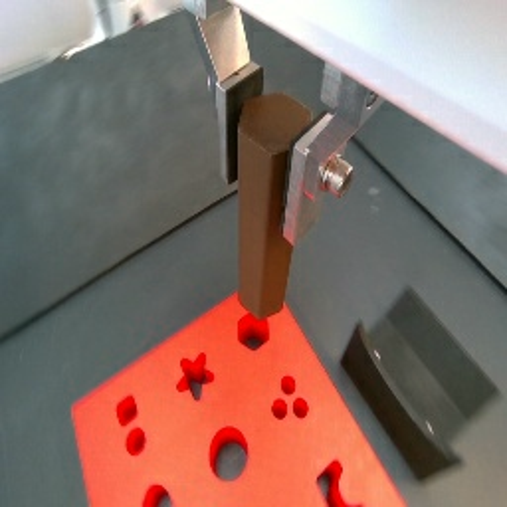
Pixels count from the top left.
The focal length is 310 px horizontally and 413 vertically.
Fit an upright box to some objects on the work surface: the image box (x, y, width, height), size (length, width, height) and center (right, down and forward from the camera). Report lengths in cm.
black curved bracket: [341, 289, 156, 190], [11.3, 10.7, 6.5], [17.6, 9.5, 33.1] cm

